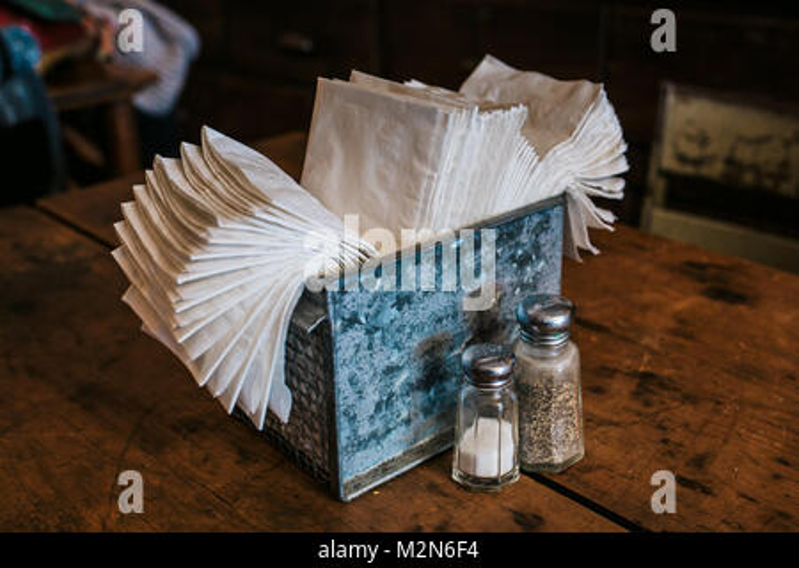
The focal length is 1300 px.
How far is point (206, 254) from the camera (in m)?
0.714
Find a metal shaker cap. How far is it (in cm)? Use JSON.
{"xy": [489, 364], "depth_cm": 73.1}
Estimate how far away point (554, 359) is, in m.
0.767
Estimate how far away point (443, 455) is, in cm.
79.9
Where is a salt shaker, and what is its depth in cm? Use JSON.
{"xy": [547, 386], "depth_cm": 76.6}
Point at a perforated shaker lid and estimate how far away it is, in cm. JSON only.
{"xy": [545, 320], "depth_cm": 74.7}
